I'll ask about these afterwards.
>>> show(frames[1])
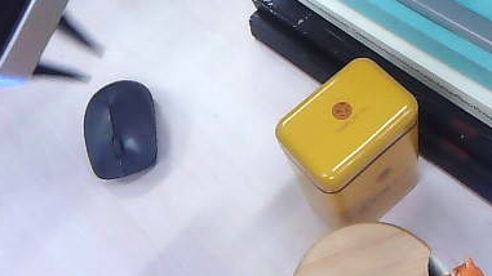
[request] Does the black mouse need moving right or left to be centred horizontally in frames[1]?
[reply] right
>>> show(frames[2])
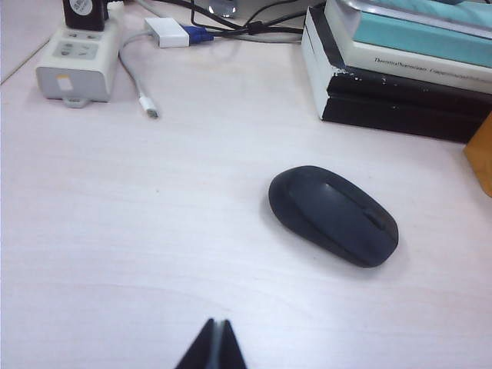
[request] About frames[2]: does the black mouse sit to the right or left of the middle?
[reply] right
